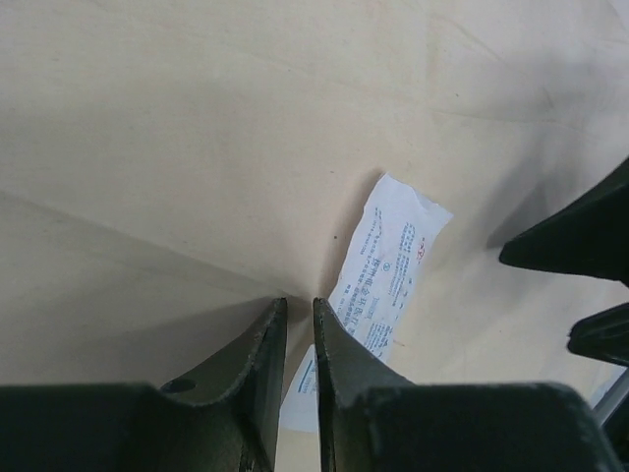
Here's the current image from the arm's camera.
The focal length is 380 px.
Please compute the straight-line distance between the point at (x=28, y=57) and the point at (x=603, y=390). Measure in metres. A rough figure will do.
0.56 m
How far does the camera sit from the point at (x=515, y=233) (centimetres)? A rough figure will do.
24 cm
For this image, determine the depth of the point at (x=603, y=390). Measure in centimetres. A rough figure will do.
43 cm
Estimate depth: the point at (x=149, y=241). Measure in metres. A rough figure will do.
0.12 m
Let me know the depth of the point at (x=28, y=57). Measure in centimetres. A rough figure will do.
9 cm
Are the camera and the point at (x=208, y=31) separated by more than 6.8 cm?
yes
